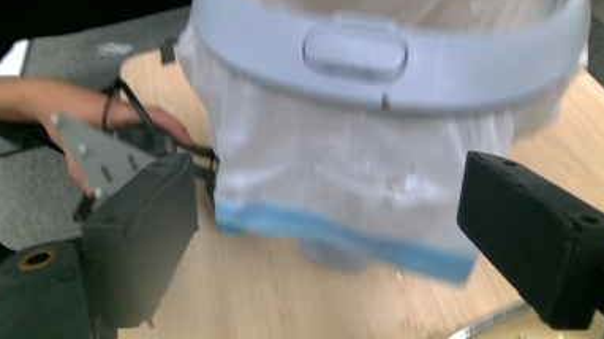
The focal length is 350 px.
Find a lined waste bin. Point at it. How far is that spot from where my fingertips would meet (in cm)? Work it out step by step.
Where the fingertips would meet: pixel (323, 168), depth ~ 11.2 cm
Lined waste bin: pixel (389, 60), depth ~ 13.2 cm
Forward = object depth - fingertip depth = 13.2 - 11.2 = 2.0 cm
Right of the fingertips ~ 2.7 cm
Down from the fingertips ~ -4.0 cm
Distance = sqrt(forward**2 + right**2 + down**2) = sqrt(2.0**2 + 2.7**2 + (-4.0)**2) = 5.2 cm
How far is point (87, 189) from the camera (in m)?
0.299
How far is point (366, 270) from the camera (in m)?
0.330
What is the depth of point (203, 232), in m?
0.364
